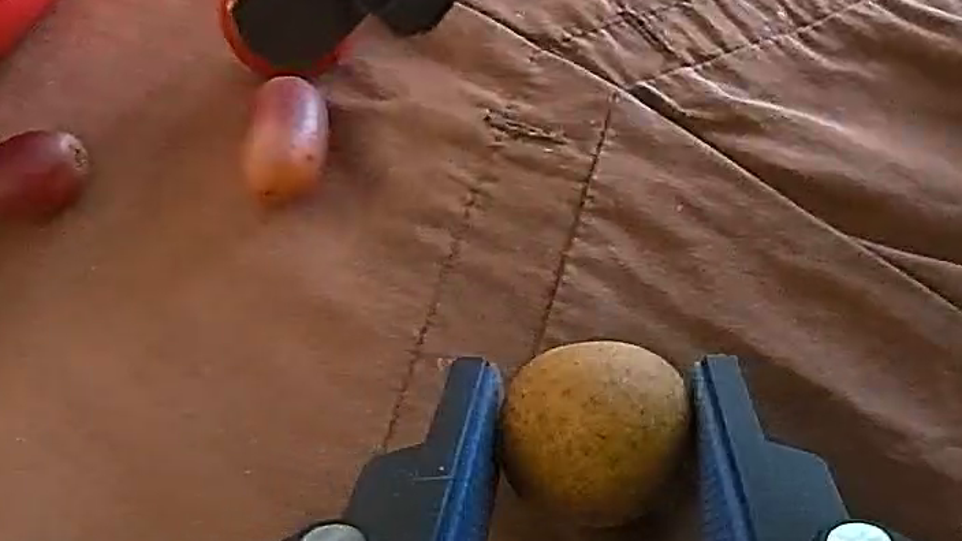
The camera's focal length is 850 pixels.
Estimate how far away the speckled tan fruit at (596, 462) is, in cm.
11.7
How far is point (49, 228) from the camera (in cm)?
15.3
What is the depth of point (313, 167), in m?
0.152
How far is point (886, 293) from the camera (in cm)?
13.7
